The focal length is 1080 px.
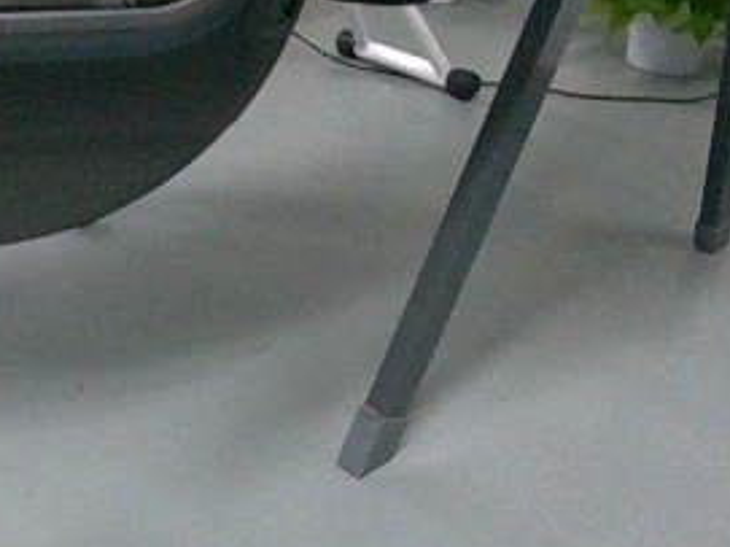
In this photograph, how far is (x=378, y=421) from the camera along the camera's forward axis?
97.2 centimetres

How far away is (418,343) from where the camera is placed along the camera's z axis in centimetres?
96.8

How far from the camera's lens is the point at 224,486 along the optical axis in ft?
3.003

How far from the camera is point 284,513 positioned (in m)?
0.893

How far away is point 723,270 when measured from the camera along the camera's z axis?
144.1 cm

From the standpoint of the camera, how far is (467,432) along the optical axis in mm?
1034

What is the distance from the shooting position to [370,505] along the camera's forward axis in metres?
0.918

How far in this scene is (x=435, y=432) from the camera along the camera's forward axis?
3.366ft
